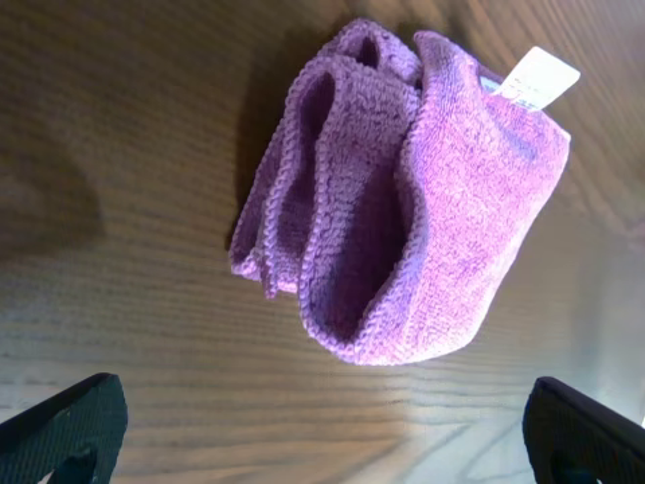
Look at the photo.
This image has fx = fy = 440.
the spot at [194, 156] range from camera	135 mm
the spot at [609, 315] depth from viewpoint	490 mm
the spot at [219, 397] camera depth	165 mm
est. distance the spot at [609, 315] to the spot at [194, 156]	519 mm
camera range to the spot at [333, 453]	221 mm
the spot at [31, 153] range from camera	108 mm
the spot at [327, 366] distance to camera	201 mm
